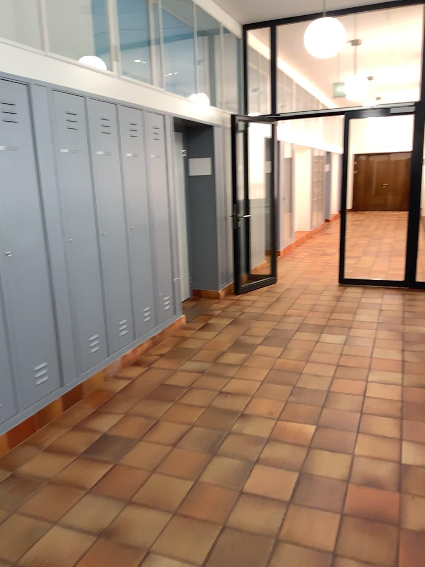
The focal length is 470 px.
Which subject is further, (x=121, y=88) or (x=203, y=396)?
(x=121, y=88)

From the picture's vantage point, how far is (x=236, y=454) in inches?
108

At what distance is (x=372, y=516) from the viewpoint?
7.23 feet

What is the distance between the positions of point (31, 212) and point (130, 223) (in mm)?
1229

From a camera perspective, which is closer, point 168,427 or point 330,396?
point 168,427

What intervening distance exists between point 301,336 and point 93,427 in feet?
7.64

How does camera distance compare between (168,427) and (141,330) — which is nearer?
(168,427)

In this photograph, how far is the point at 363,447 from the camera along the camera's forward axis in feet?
9.10

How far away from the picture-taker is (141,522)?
7.25 feet

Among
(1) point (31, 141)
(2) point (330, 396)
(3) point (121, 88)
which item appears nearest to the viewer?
(1) point (31, 141)

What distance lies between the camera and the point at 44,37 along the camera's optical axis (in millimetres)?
3549

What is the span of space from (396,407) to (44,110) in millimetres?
3064

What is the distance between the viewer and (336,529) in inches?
83.7

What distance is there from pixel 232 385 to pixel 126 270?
135 cm

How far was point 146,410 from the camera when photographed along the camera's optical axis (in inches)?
129

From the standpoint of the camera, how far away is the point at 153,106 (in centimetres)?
433

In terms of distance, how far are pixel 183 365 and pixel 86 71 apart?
2.43 m

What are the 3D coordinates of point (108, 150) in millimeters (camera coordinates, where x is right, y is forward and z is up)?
(-820, 3752, 1007)

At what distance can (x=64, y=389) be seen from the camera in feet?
11.1

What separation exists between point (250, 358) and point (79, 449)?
177 cm

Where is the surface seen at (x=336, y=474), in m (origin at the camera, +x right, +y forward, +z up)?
(0.67, 2.53, -1.06)

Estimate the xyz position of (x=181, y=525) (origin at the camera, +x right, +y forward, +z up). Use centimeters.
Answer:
(-14, 219, -115)

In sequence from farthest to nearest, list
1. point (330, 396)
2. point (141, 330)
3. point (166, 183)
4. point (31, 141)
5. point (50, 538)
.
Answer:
point (166, 183) > point (141, 330) > point (330, 396) > point (31, 141) > point (50, 538)
